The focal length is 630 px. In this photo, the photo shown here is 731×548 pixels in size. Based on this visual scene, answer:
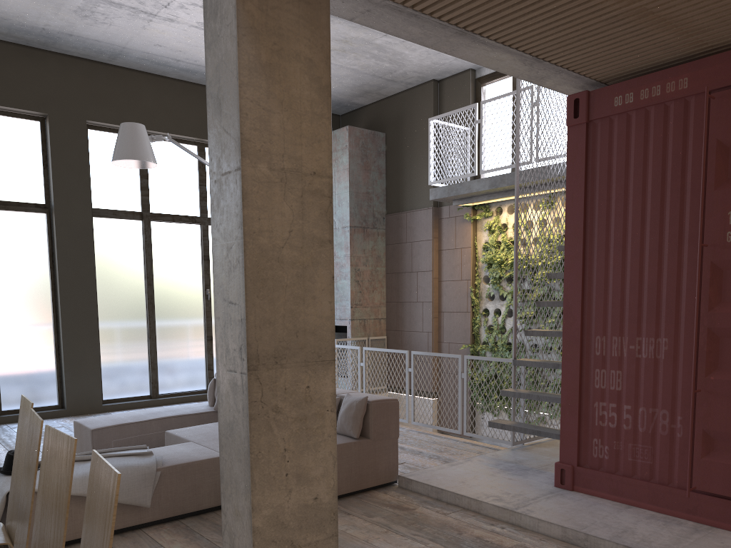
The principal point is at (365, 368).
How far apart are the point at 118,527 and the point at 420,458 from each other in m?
3.14

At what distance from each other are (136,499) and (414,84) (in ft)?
27.3

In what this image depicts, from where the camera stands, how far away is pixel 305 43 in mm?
3060

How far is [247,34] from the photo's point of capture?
9.39 feet

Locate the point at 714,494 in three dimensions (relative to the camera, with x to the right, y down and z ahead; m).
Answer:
(2.37, 0.86, 4.24)

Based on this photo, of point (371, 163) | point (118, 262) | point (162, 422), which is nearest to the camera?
point (162, 422)

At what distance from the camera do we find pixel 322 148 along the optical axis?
3167 millimetres

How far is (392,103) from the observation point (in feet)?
35.0

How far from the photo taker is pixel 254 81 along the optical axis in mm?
2903

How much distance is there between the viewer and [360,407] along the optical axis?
5.29 m

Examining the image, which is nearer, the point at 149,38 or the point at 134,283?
the point at 149,38

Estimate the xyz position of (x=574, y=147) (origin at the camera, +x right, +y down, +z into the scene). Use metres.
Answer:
(1.61, -1.70, 4.81)

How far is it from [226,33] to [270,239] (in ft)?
3.14

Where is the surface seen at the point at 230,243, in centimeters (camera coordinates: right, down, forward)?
(-66, -60, 303)

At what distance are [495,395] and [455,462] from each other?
12.1 feet

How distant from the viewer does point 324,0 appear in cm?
311

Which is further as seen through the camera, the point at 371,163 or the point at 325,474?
the point at 371,163

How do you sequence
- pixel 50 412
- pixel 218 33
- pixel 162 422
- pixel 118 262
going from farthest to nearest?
pixel 118 262
pixel 50 412
pixel 162 422
pixel 218 33

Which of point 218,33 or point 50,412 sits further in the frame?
point 50,412

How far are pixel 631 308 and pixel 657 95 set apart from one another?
1469 millimetres

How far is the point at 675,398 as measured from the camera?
439 centimetres

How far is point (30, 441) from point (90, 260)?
285 inches

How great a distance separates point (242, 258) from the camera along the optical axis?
2.95 metres
